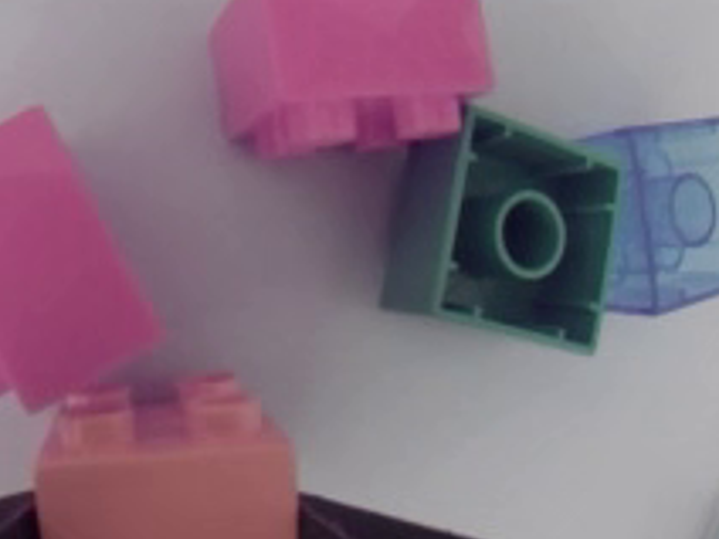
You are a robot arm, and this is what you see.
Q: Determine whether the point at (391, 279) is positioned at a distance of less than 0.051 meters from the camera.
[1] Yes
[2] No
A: 2
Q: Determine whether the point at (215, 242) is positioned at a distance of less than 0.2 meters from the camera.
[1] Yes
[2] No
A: 1
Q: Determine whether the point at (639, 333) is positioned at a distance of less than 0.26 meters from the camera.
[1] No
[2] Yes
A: 2
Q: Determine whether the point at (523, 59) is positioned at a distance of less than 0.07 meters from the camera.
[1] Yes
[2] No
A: 2
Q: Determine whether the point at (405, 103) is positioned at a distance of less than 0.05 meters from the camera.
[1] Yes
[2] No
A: 2
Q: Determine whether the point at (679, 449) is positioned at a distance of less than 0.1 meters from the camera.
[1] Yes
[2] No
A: 2
